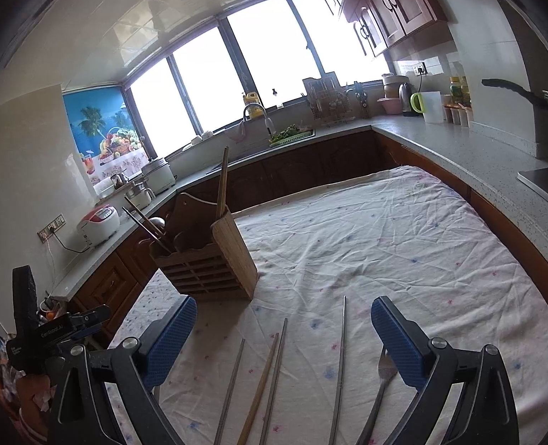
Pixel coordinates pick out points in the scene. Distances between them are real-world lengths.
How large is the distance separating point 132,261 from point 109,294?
0.259 m

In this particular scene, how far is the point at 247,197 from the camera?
58.66 inches

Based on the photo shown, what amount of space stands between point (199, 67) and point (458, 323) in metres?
2.479

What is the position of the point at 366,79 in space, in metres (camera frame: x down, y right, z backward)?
(-1.279, 0.799, -1.511)

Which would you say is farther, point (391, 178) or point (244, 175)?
point (244, 175)

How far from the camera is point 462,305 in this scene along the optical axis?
0.175m

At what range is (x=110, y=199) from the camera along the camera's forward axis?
58.02 inches

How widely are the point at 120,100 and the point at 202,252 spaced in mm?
2625

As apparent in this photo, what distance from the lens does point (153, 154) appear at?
86.47 inches

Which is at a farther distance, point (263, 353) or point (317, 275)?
point (317, 275)

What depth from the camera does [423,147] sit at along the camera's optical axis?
0.520 m

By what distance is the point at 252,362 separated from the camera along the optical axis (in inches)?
9.27

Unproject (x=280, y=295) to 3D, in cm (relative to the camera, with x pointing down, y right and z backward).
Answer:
(11.2, 0.9, -32.5)

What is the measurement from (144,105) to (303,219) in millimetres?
2527

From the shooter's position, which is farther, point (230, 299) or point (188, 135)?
point (188, 135)

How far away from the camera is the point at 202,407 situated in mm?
188

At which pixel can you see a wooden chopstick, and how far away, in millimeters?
(260, 389), 196 millimeters

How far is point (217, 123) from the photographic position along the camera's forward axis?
199.5 cm
